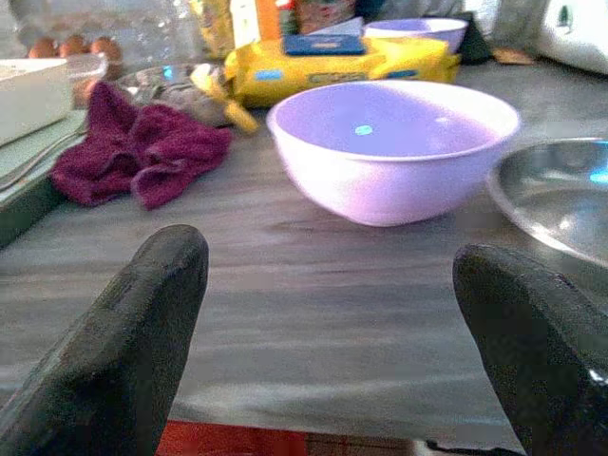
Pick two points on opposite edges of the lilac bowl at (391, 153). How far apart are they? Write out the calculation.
Real span: about 11.5 cm
Edges: (279, 153), (501, 153)
Span in pixels = 501 - 279 = 222 px
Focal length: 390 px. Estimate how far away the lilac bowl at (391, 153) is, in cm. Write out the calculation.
Depth = focal length * real span / span in pixels = 390 * 11.5 / 222 = 20.2 cm
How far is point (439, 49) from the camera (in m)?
0.41
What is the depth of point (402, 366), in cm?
16.3
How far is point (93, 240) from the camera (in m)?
0.25
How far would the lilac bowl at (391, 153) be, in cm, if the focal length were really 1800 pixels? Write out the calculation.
Depth = focal length * real span / span in pixels = 1800 * 11.5 / 222 = 93.2 cm
